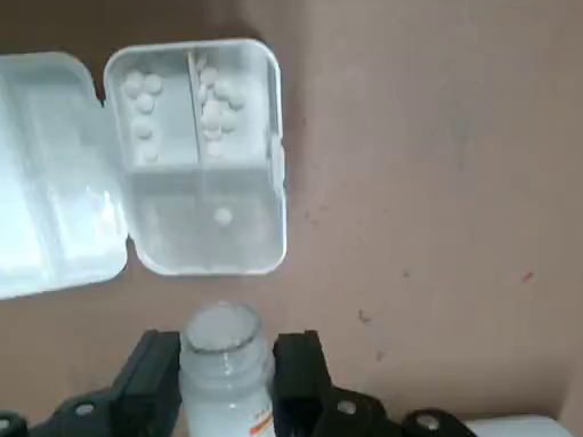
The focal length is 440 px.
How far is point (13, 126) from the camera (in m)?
0.188
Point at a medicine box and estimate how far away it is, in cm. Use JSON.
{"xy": [175, 250], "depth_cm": 21.8}
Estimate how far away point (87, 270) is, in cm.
22.2
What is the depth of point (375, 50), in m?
0.204
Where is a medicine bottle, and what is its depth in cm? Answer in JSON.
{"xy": [223, 415], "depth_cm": 12.1}
